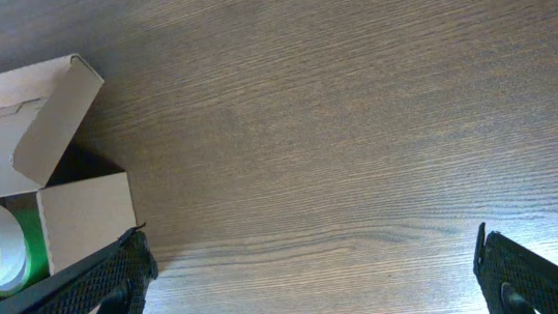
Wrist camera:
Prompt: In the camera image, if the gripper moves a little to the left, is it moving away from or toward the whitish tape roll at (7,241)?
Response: toward

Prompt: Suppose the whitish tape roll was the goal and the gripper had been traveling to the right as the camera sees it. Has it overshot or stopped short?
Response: overshot

